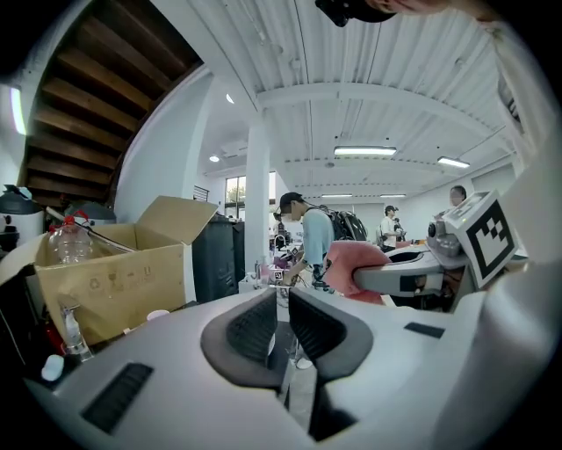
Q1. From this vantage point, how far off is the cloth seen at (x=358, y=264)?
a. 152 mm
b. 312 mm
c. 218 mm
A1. a.

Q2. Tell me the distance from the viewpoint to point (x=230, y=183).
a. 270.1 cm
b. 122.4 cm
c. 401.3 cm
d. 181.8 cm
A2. c.

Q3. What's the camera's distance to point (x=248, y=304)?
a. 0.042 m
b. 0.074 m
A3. b.

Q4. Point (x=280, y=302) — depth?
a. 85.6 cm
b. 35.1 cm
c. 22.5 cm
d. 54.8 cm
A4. a.

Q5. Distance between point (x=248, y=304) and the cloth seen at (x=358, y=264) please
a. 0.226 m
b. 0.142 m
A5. b.

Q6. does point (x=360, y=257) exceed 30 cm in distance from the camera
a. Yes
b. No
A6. b.

